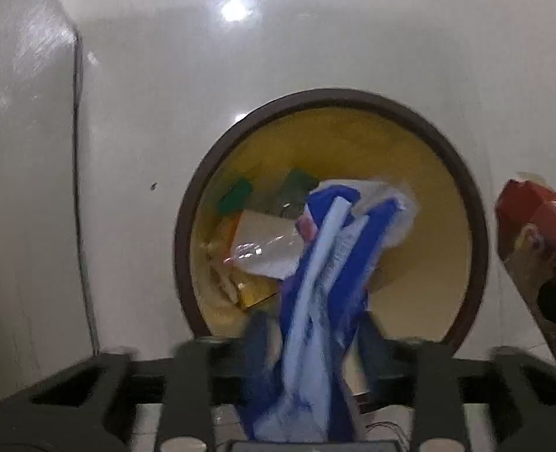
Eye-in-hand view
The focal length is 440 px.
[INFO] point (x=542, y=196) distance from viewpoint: 18.1 cm.
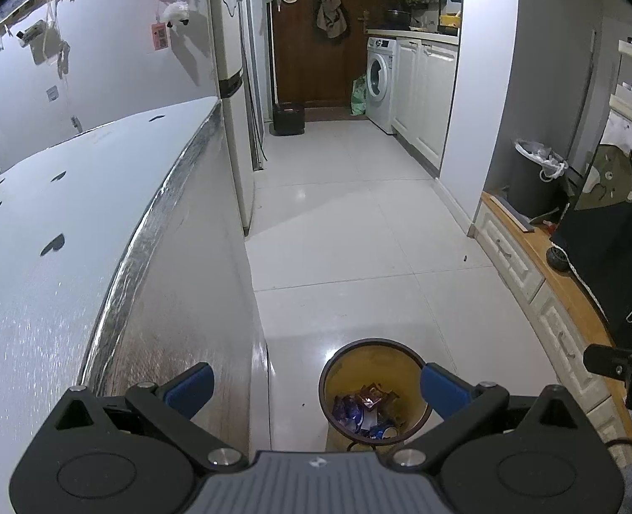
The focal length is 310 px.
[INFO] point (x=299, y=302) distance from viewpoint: 110.6 cm.
